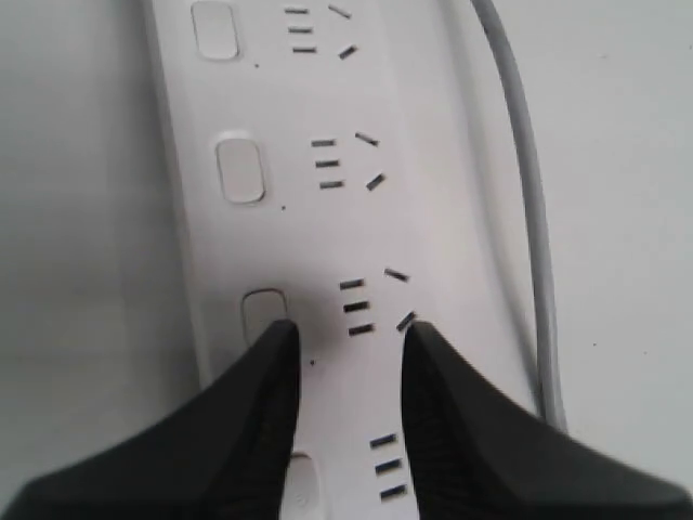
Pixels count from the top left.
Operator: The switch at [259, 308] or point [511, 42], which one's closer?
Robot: the switch at [259, 308]
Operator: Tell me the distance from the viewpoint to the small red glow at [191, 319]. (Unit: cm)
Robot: I don't see the small red glow anywhere in the frame.
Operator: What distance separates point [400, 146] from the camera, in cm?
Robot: 16.6 cm
